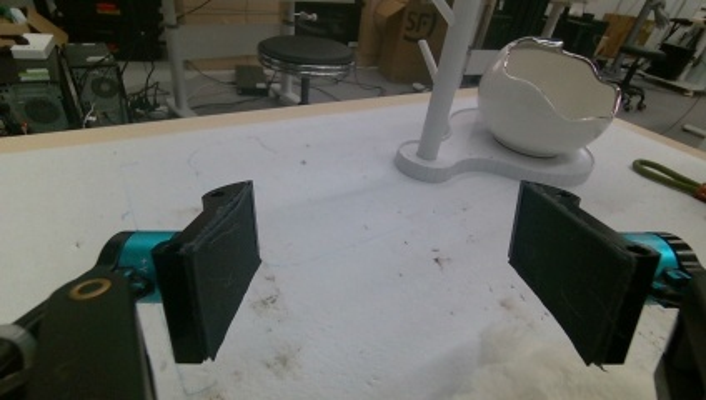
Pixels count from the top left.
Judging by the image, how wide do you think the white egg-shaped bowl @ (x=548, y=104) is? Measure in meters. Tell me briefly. The width across the white egg-shaped bowl @ (x=548, y=104) works out to 0.124 meters.
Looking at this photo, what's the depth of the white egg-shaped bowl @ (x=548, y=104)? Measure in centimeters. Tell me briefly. The white egg-shaped bowl @ (x=548, y=104) is at a depth of 32.9 centimeters.
